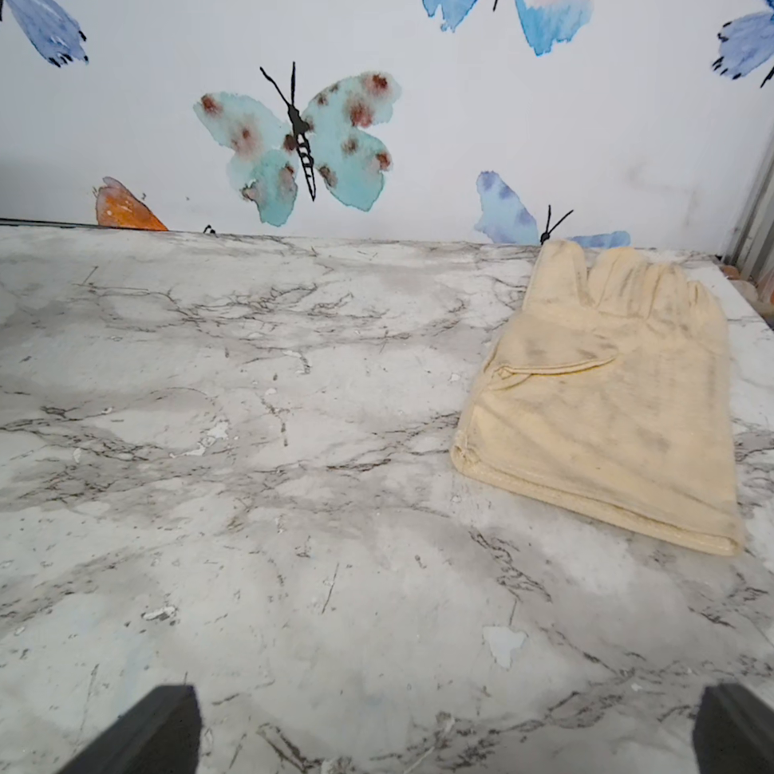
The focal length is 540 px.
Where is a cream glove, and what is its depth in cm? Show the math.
Location: (592, 426)
Edge pixels: (495, 345), (729, 421)
Size in pixels = √((729 - 495)² + (421 - 345)²) = 246 px
Actual size ≈ 12.9 cm
Depth = focal length × actual size / size in pixels = 540 × 12.9 / 246 = 28.3 cm
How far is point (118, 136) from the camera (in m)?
0.407
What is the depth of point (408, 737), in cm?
17.4
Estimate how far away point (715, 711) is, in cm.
9.2
